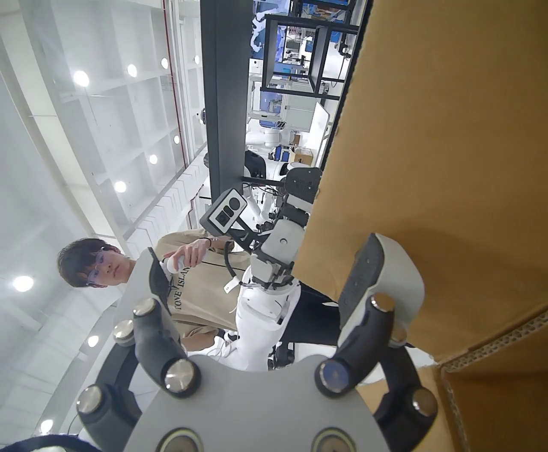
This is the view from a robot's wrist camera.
The distance between the lens and the spot at 479,191 is 0.078 m.
The real-world distance between the spot at 205,429 and the spot at 479,191 is approximately 0.122 m.
Looking at the spot at 151,43 and the spot at 42,349, the one further back is the spot at 151,43.
Measured in 3D, the distance from the spot at 238,203 to the spot at 42,349 is 4.110 m.
The estimated depth of the spot at 238,203 from the camera is 0.292 m.
